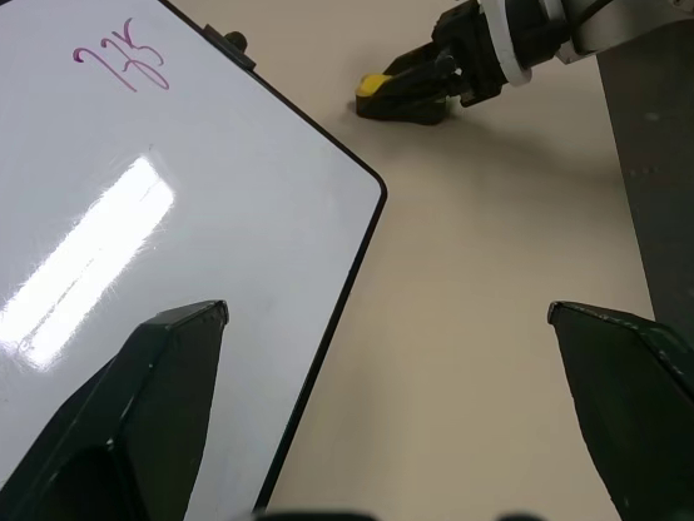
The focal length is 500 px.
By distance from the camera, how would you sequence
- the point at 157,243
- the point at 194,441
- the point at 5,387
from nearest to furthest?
the point at 194,441 < the point at 5,387 < the point at 157,243

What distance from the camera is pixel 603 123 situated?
15.25 inches

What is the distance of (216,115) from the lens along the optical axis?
0.834 feet

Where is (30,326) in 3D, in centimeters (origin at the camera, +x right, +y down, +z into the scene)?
(-10.5, 2.2, 16.3)

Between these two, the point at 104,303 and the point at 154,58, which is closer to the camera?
the point at 104,303

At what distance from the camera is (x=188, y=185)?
22.5cm

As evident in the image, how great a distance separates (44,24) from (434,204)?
22.6 centimetres

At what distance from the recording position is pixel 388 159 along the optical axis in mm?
346

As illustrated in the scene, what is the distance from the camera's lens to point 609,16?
0.282 metres

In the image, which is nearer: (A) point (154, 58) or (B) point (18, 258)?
(B) point (18, 258)

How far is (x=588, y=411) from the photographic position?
0.088m

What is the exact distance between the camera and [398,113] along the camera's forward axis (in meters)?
0.369

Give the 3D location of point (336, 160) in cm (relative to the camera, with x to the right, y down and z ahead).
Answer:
(-0.6, -5.9, 29.8)

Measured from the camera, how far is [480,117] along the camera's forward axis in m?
0.382

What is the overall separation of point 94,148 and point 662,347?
210mm

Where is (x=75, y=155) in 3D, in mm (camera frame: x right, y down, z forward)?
(-109, -42, 199)

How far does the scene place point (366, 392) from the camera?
229mm

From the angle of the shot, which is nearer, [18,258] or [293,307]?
[18,258]

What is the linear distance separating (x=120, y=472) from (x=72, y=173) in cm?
16.9

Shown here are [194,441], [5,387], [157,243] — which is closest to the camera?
[194,441]

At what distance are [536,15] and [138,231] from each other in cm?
25.3

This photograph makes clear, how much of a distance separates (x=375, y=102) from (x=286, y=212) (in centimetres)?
15.5

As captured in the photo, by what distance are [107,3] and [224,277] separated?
149mm
